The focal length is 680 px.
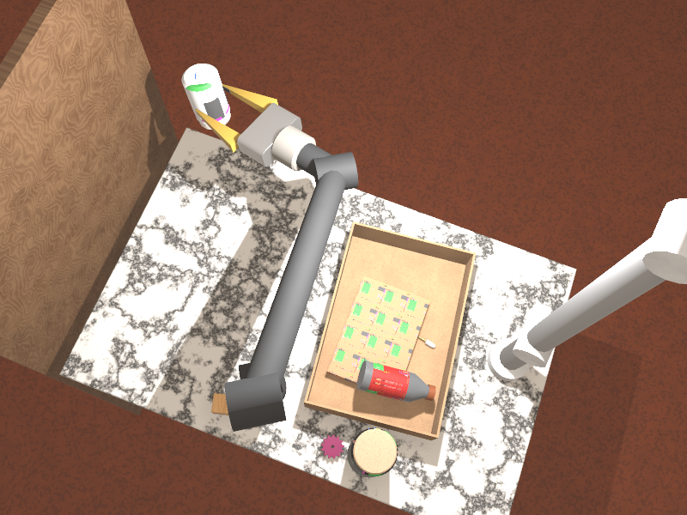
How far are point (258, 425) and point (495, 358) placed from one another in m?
0.636

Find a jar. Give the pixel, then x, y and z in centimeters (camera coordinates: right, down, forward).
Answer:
(206, 93), at (-25.5, -30.6, 127.2)

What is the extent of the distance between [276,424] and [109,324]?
0.399 m

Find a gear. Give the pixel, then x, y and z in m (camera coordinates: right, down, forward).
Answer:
[331, 450], at (-0.024, 0.372, 1.317)

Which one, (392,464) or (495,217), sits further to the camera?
(495,217)

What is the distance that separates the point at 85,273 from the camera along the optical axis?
1420 millimetres

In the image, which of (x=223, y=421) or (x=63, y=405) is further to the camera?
(x=63, y=405)

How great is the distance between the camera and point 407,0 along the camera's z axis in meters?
2.766

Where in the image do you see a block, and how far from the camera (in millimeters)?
(219, 404), 1315 millimeters

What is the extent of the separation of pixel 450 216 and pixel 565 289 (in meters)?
1.034

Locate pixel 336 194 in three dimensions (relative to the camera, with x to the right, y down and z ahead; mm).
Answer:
(-12, -107, 1158)

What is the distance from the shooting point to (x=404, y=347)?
4.529 ft

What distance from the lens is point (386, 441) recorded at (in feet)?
3.944

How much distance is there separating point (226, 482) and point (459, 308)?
1.136 m

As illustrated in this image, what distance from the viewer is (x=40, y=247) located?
1.204 meters

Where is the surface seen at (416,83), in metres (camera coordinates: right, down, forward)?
(0.284, -0.673, 2.642)

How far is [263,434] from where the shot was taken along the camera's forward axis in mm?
1336

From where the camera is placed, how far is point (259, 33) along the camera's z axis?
8.796ft

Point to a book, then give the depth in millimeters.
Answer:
(378, 330), 1389 millimeters

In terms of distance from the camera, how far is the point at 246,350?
4.551 feet

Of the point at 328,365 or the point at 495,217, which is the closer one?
the point at 328,365
